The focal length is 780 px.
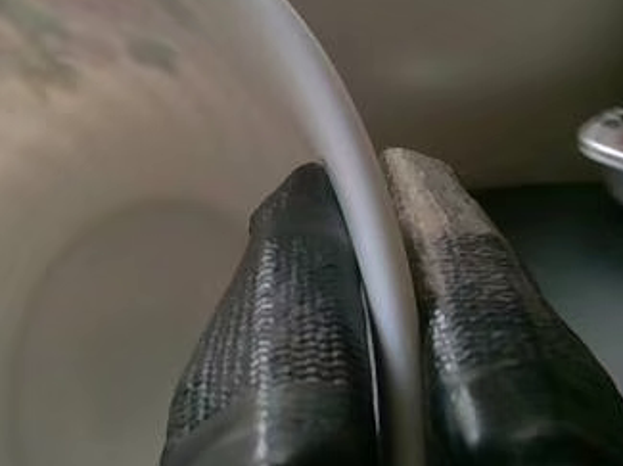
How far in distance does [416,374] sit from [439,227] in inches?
0.56

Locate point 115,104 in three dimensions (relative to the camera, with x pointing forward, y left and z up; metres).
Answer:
(0.134, 0.035, 0.023)

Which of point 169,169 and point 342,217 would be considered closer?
point 342,217

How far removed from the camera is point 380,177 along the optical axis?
0.072 meters

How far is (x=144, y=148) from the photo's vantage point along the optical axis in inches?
5.47

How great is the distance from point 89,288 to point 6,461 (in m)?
0.036

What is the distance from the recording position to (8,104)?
0.455 ft

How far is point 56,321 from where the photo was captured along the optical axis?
0.155 meters

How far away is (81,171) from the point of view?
14.6 centimetres

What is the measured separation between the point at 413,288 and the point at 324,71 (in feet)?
0.074

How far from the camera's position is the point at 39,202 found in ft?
0.492

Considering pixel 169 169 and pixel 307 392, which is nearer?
pixel 307 392

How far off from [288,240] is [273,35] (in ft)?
0.070

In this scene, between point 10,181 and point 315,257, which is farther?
point 10,181

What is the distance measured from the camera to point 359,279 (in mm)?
70

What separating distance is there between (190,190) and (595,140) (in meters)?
0.592

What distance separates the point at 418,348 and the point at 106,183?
0.095 m

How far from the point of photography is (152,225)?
146mm

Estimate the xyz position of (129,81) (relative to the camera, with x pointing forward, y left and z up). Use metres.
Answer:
(0.128, 0.031, 0.026)

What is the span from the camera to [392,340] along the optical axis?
0.217 ft

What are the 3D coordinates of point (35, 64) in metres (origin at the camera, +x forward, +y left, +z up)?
(0.131, 0.048, 0.029)
